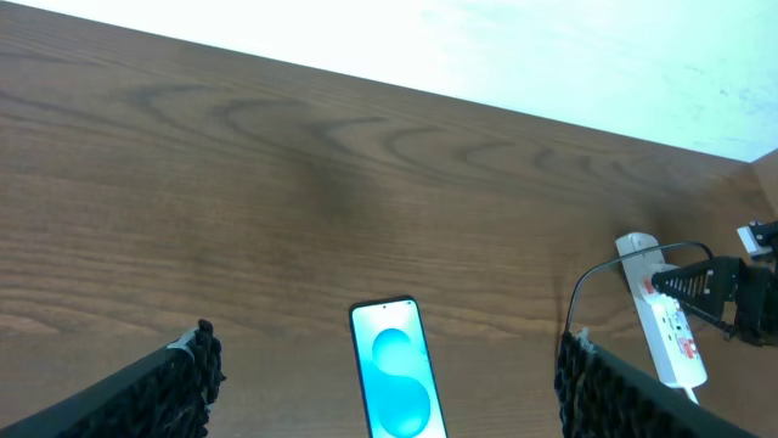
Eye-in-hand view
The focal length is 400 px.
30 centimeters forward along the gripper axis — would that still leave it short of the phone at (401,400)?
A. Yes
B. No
B
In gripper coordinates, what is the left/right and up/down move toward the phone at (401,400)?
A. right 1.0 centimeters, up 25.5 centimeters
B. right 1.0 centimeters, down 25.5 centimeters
B
